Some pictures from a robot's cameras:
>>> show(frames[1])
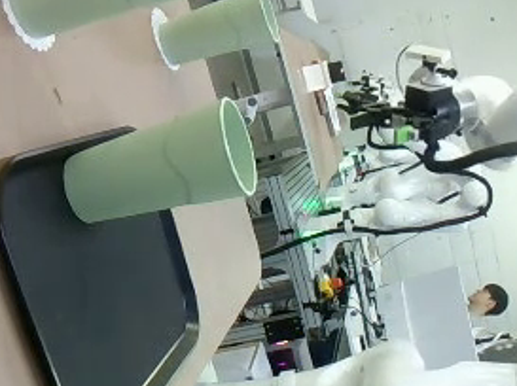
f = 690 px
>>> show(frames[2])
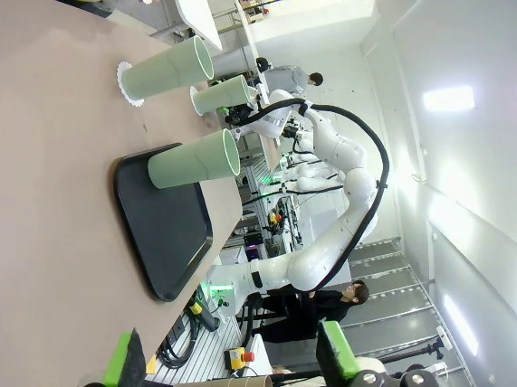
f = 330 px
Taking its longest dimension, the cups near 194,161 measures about 17.1cm.
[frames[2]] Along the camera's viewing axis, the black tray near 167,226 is 63.1cm out.
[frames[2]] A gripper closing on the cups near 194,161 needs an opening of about 7.1cm.
